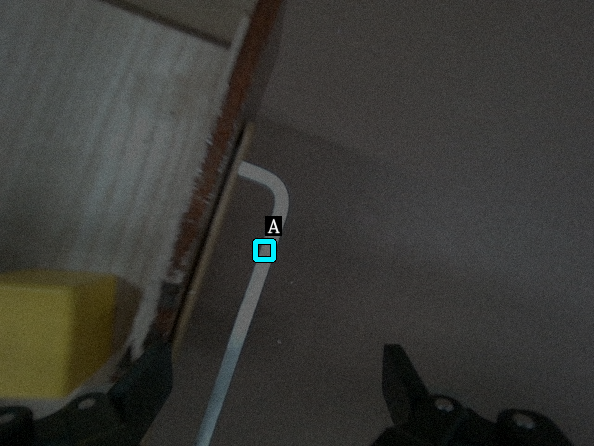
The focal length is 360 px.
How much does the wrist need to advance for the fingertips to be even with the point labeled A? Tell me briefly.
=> 167 millimetres forward.
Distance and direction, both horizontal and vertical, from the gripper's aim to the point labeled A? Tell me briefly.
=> About 22 millimetres to the left and 26 millimetres up.
